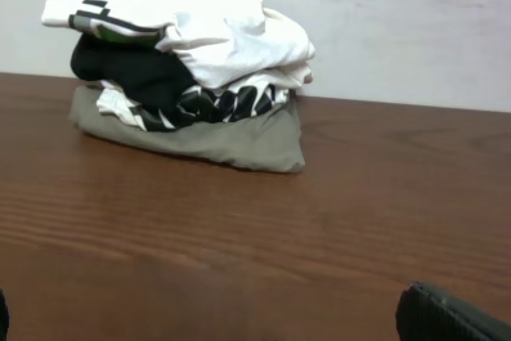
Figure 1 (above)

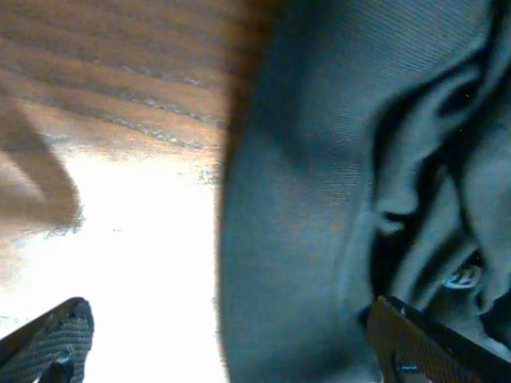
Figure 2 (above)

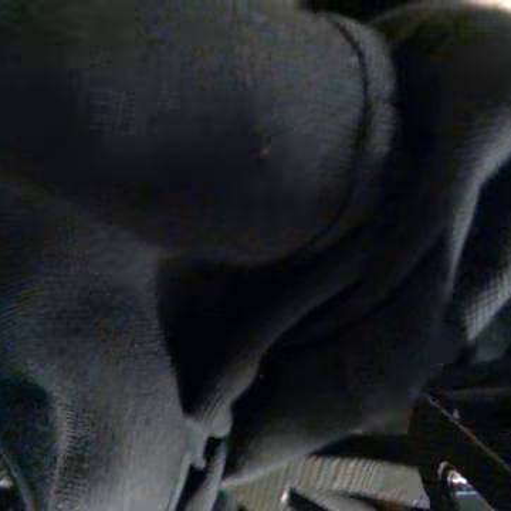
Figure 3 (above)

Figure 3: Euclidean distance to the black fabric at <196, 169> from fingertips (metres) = 0.052
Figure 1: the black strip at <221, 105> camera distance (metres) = 0.426
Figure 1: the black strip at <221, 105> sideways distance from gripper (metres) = right: 0.017
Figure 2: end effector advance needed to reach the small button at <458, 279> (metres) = 0.069
